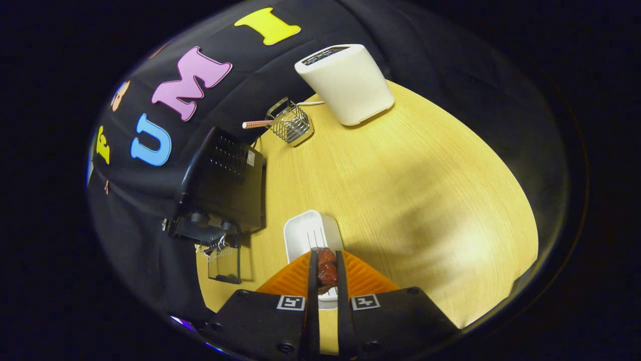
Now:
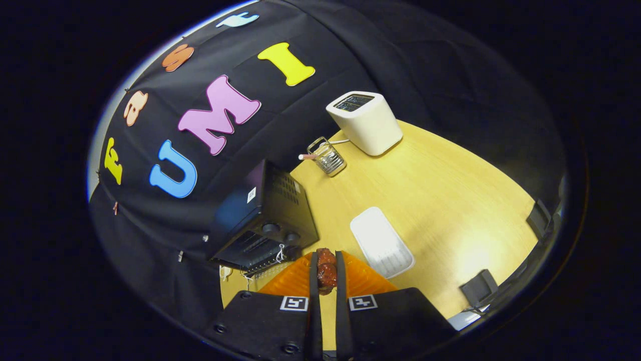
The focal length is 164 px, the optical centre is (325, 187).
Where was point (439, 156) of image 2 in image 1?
[440, 141]
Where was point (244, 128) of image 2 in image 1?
[214, 90]
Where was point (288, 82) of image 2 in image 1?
[266, 42]
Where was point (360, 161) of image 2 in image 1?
[331, 130]
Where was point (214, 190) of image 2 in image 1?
[188, 157]
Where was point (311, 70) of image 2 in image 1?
[296, 28]
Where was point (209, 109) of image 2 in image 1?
[179, 79]
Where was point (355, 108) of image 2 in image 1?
[320, 59]
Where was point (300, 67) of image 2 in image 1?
[283, 27]
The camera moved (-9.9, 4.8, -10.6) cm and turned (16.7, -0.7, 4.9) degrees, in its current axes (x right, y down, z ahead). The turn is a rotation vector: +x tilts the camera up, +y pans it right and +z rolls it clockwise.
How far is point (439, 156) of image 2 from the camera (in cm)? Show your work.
Same point in image 1: (440, 141)
Lens distortion: too large to triangulate
Depth ≈ 31.5 cm
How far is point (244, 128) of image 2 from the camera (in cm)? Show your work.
Same point in image 1: (214, 90)
Lens distortion: too large to triangulate
Depth ≈ 65.3 cm
